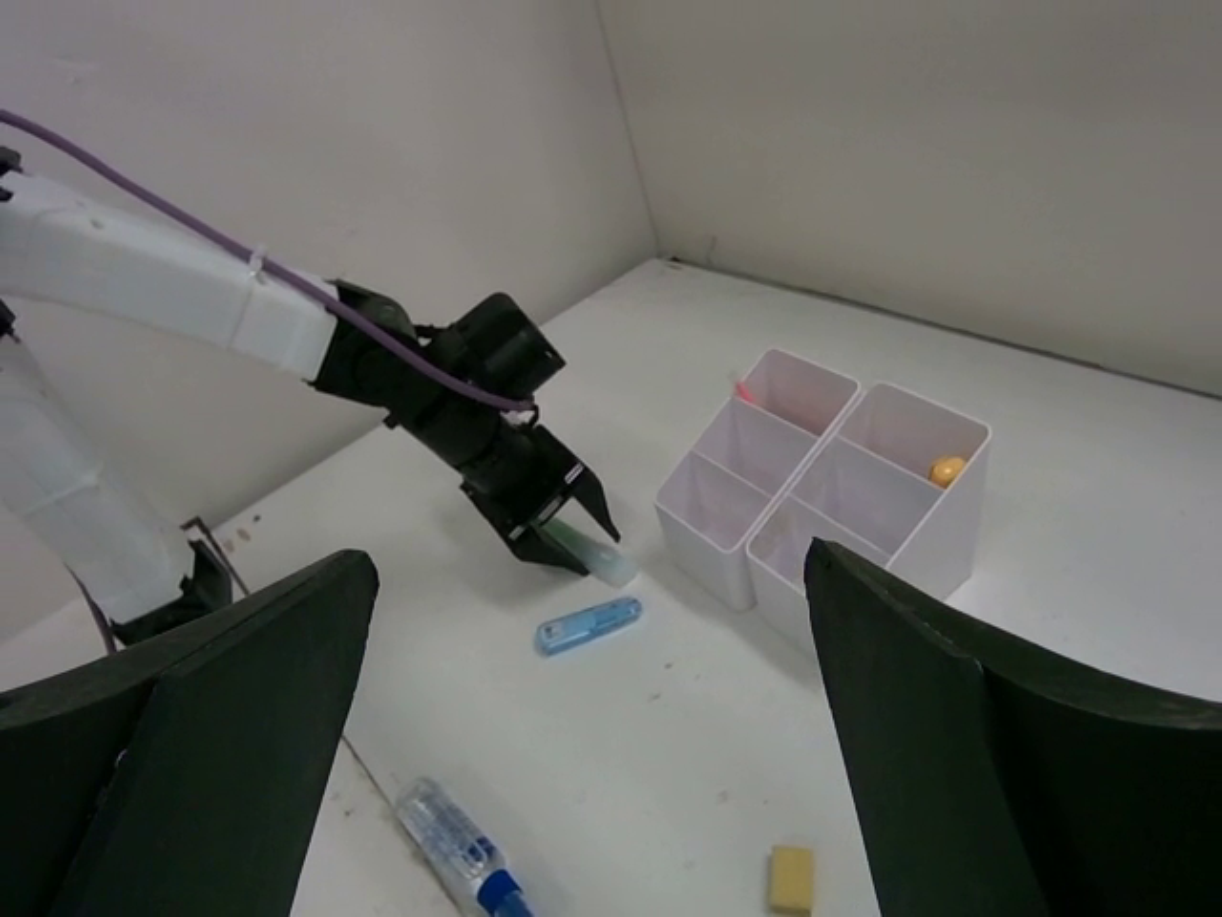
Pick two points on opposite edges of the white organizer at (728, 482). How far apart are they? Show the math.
Physical size ≈ 19.0 cm
Opposite edges: (692, 576), (801, 359)
Apparent size = √((801 − 692)² + (576 − 359)²) = 243 px
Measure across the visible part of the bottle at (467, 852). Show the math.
Physical size ≈ 3.6 cm
Opposite edges: (438, 873), (488, 839)
Apparent size = √((488 − 438)² + (873 − 839)²) = 60 px
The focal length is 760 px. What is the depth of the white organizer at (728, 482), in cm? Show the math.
Depth = focal length × physical size ÷ apparent size = 760 × 19.0 ÷ 243 = 59.4 cm
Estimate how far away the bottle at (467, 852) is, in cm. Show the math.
Depth = focal length × physical size ÷ apparent size = 760 × 3.6 ÷ 60 = 45.6 cm
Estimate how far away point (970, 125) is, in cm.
68.2
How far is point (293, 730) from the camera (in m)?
0.111
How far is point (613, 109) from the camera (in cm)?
102.6
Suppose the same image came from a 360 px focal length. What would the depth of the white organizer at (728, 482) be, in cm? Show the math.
Depth = focal length × physical size ÷ apparent size = 360 × 19.0 ÷ 243 = 28.1 cm
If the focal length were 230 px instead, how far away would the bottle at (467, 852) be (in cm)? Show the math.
Depth = focal length × physical size ÷ apparent size = 230 × 3.6 ÷ 60 = 13.8 cm
